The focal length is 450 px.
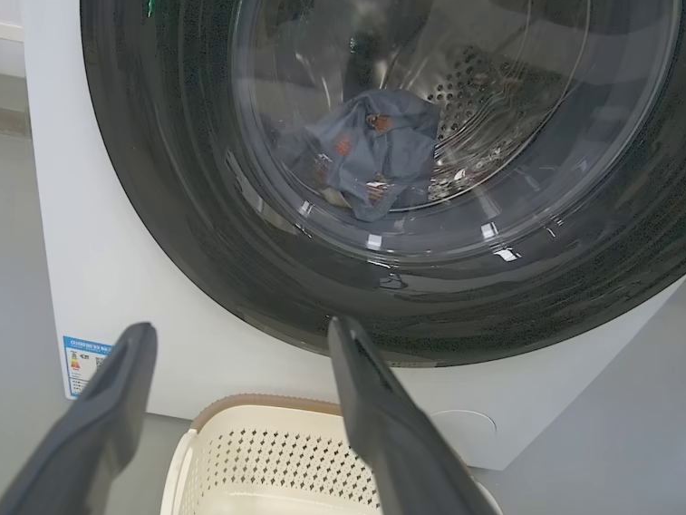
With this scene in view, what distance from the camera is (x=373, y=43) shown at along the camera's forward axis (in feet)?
1.267

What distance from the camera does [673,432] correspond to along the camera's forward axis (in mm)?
811

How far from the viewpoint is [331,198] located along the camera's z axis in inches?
17.18

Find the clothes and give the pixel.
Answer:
(374,151)

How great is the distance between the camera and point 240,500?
1.562 ft

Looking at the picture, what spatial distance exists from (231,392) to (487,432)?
0.303m

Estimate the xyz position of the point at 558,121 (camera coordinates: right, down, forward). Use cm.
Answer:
(17.0, -10.9, 39.1)

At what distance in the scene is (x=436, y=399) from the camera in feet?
1.697

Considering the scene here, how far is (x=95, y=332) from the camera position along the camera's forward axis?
0.420 meters

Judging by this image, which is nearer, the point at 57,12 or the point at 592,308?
the point at 57,12

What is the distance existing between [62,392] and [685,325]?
128.5 cm

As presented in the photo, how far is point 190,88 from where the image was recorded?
0.293 m

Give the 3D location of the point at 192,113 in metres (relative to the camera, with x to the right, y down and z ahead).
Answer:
(-0.106, -0.102, 0.301)

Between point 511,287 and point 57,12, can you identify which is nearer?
point 57,12

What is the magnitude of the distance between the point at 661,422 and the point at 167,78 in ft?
3.022

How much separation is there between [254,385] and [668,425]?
2.372 feet

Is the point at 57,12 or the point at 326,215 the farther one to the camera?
the point at 326,215

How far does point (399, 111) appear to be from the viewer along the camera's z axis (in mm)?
445
